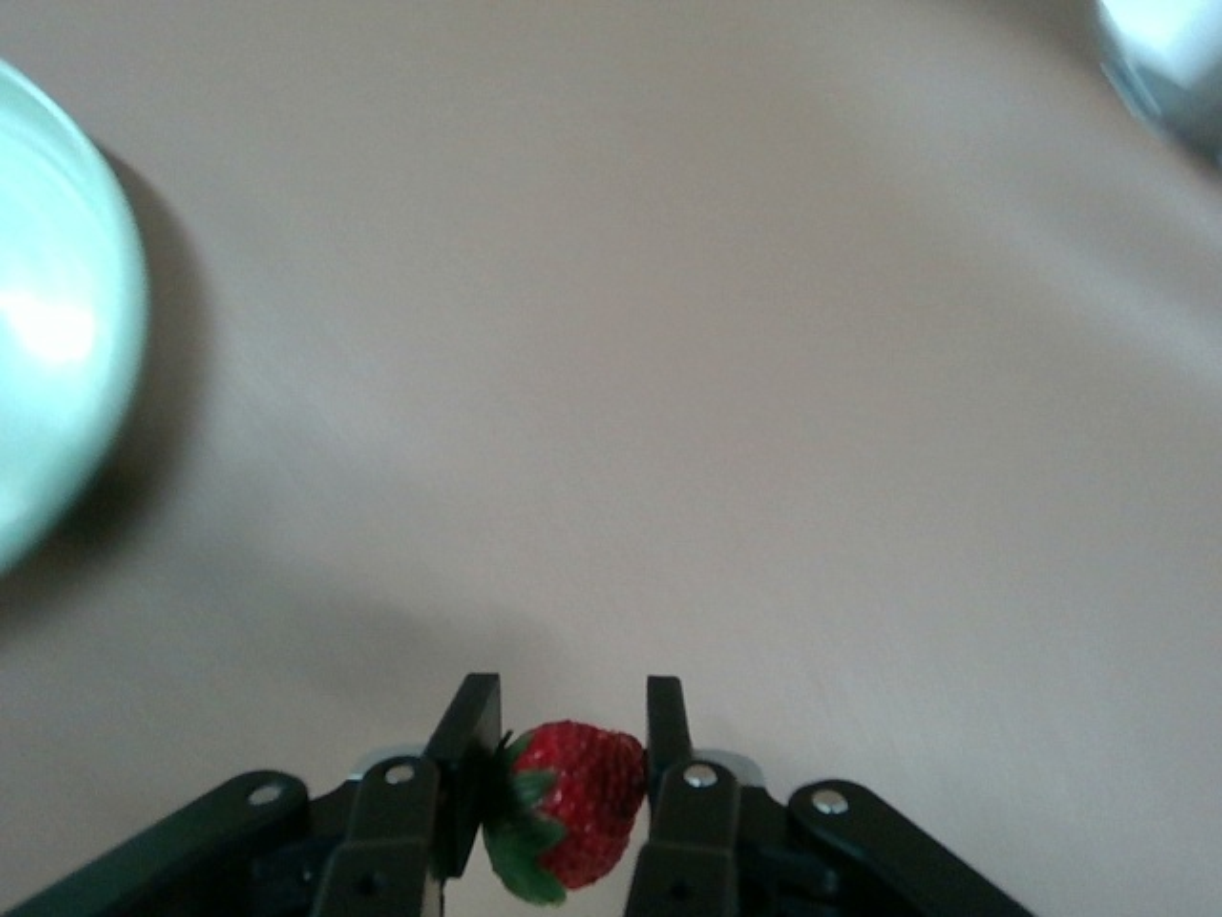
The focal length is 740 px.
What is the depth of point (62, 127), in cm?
23.8
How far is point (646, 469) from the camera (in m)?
0.249
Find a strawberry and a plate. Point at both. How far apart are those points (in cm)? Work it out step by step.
Strawberry: at (569, 778), depth ≈ 13.9 cm
Plate: at (73, 285), depth ≈ 24.0 cm
Offset in the image plane ≈ 20.6 cm
Depth offset = 24.0 - 13.9 = 10.1 cm
Distance = √(offset in the image plane² + depth offset²) = √(20.6² + 10.1²) = 22.9 cm
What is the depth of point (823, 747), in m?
0.236
